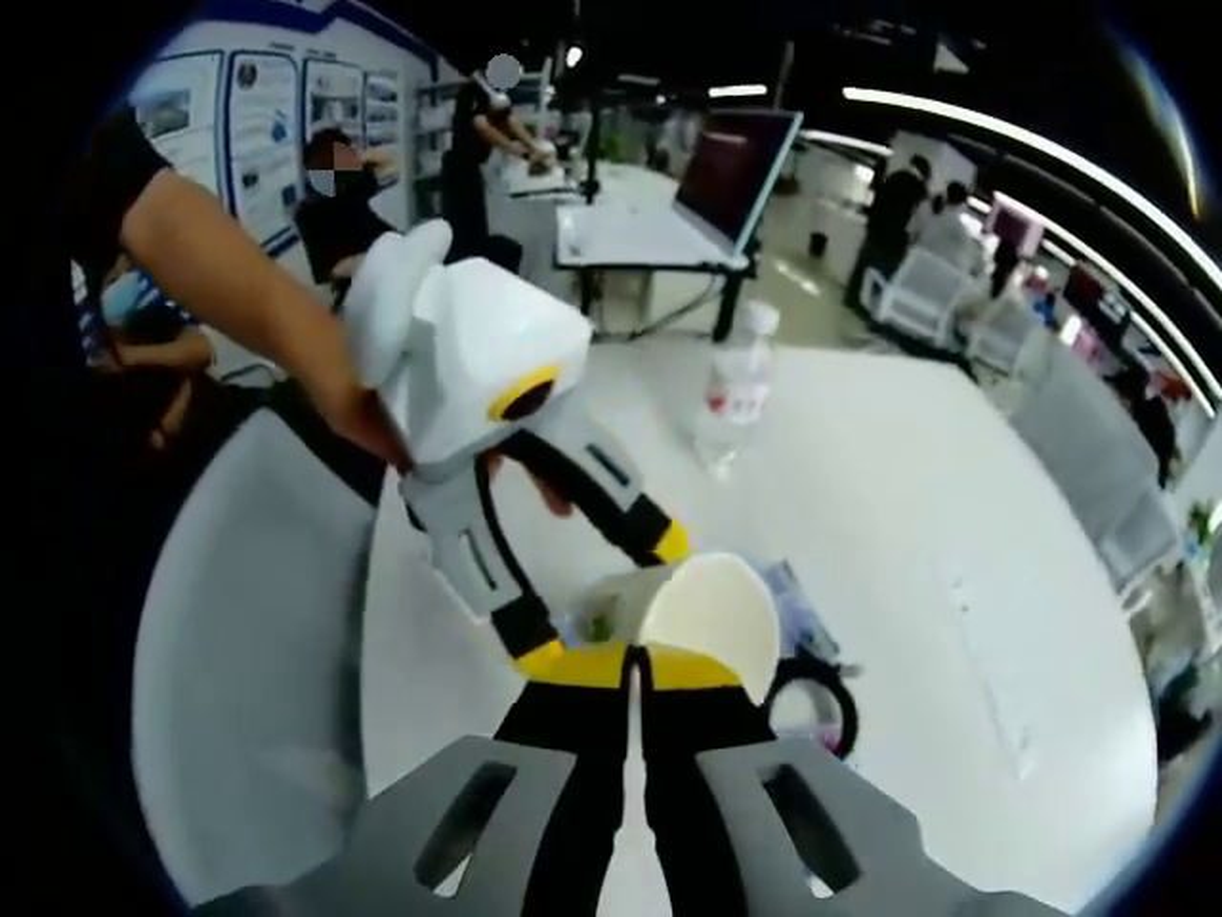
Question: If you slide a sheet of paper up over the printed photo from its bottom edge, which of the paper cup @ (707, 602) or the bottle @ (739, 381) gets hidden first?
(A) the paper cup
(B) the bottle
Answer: (A)

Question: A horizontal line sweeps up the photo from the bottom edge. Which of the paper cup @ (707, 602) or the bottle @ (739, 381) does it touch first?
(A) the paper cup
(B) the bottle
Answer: (A)

